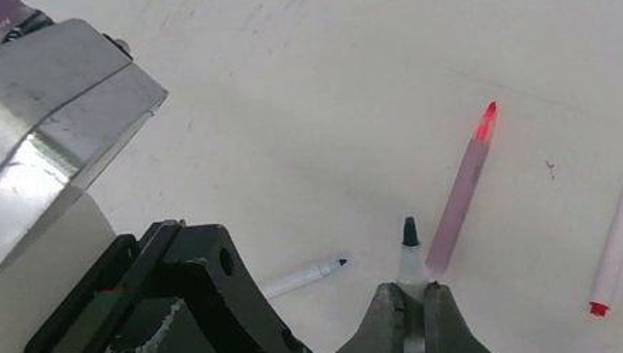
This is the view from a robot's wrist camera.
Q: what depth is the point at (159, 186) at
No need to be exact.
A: 44 cm.
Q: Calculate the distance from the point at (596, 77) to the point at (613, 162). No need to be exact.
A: 5 cm.
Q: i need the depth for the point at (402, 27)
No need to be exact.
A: 39 cm.
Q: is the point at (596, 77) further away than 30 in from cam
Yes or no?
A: No.
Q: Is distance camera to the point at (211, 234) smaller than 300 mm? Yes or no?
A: Yes.
